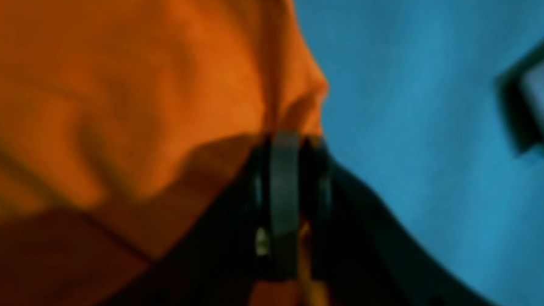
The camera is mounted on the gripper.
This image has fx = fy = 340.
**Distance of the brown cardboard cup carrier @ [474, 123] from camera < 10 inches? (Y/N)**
This photo doesn't show any brown cardboard cup carrier.

**quick q: the orange fabric @ [90, 108] under 2.3 inches from the cam? (Y/N)**
N

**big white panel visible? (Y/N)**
N

**Tell me the distance between the camera and pixel [356, 157].**
I'd estimate 5.2 inches.

